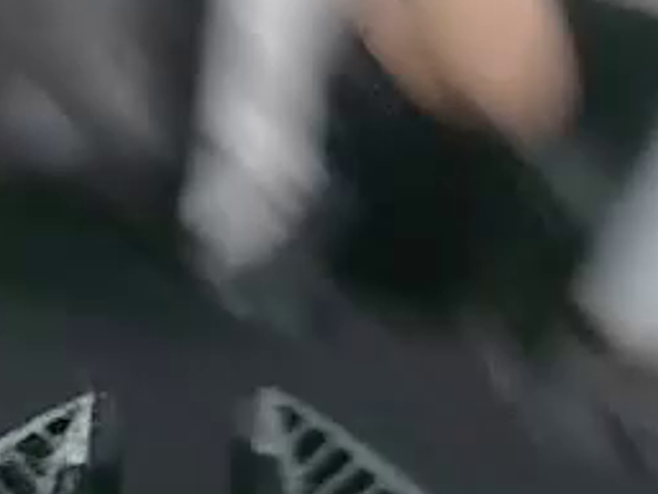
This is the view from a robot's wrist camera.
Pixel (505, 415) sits 0.483 m from the camera.
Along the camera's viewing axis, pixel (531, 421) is 0.483 m out.
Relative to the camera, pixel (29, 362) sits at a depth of 0.450 m.
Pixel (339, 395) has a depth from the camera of 0.473 m.
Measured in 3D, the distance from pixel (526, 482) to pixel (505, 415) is 0.036 m.
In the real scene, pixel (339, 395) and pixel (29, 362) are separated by 0.126 m, point to point.
